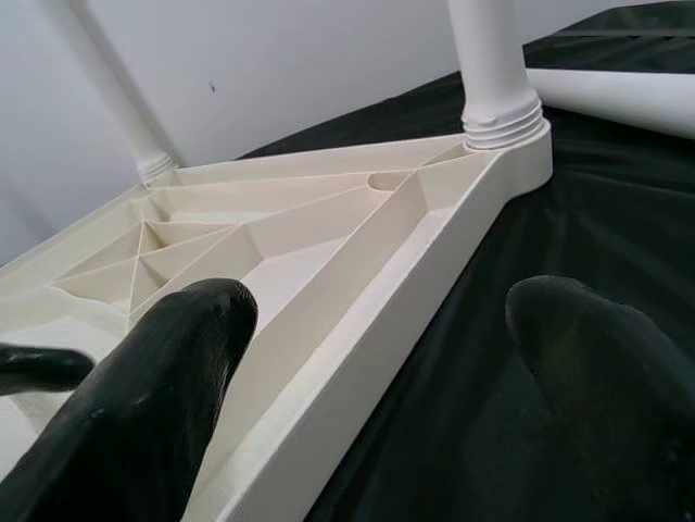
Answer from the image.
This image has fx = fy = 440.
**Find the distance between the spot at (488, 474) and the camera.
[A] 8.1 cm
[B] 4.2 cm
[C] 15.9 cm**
C

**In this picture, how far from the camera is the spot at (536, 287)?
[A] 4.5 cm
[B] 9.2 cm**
B

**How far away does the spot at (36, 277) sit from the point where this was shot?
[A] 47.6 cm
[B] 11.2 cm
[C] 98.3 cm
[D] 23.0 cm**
A

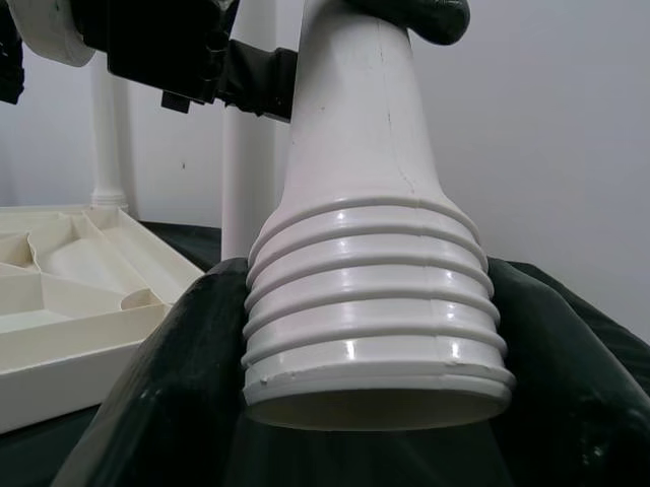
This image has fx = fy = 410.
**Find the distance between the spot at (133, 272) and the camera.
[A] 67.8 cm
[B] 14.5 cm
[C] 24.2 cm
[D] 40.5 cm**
D

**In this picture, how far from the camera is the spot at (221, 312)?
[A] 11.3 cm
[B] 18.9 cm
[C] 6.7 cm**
C

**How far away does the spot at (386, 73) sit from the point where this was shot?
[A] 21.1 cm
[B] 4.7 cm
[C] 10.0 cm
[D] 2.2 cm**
C

